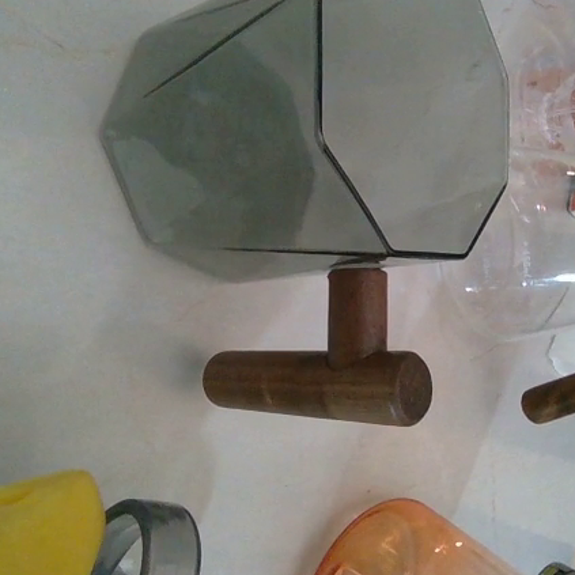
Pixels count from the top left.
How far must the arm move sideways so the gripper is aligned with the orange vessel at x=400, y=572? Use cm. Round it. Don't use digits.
Right: two centimetres.
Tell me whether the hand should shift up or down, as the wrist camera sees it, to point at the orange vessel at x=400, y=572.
Down.
